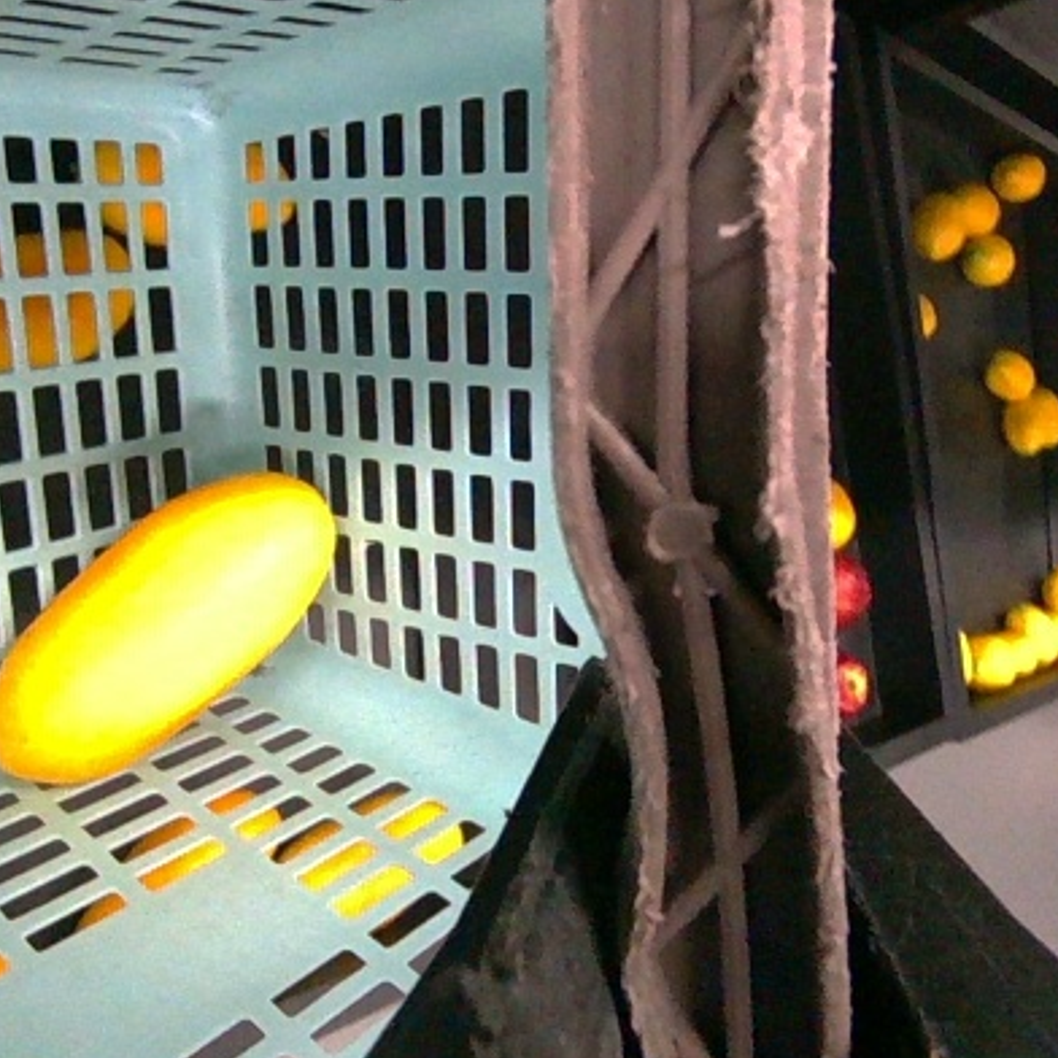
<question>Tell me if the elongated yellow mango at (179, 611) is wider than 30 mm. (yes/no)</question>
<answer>yes</answer>
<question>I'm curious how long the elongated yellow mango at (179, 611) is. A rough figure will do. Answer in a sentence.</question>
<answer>Taking its longest dimension, the elongated yellow mango at (179, 611) measures about 116 mm.</answer>
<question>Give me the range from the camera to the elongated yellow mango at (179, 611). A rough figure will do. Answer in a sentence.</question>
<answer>From where the picture was taken, the elongated yellow mango at (179, 611) is about 307 mm away.</answer>
